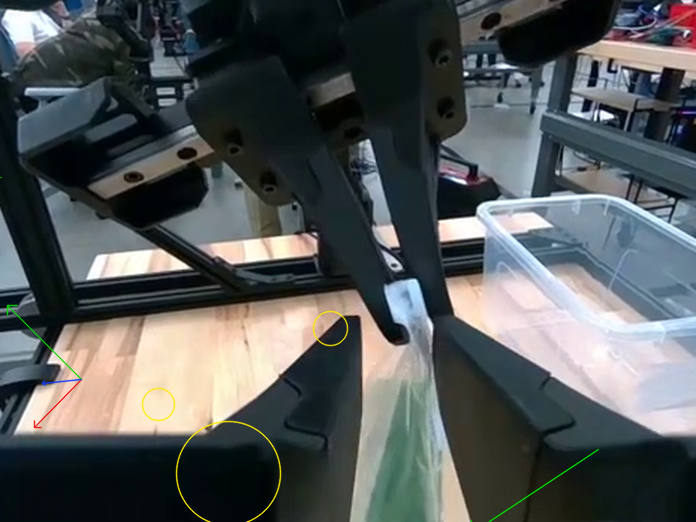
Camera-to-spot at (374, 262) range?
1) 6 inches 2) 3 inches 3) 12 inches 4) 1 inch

1

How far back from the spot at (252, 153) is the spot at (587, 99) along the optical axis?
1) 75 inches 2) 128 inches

1

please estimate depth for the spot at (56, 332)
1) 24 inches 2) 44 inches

1

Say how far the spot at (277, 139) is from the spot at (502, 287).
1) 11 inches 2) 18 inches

2

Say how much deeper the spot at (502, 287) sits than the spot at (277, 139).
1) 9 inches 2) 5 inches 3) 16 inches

3

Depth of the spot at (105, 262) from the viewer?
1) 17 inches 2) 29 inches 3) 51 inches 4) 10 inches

2

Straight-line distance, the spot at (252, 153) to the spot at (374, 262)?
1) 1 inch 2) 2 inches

2

